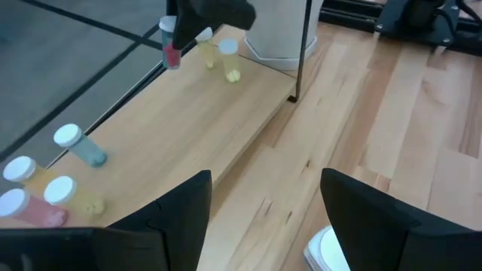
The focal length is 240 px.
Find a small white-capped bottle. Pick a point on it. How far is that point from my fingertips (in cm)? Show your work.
Where the fingertips would meet: pixel (265, 180), depth ≈ 11.0 cm
Small white-capped bottle: pixel (71, 138), depth ≈ 26.1 cm
Ahead = object depth − fingertip depth = 26.1 − 11.0 = 15.1 cm
Right of the fingertips ≈ -19.6 cm
Down from the fingertips ≈ -1.8 cm
Distance = √(ahead² + right² + down²) = √(15.1² + (-19.6)² + (-1.8)²) = 24.8 cm
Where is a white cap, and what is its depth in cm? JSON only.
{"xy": [19, 169], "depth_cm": 24.3}
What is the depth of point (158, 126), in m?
0.337
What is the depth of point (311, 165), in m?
0.333
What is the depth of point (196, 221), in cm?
8.3
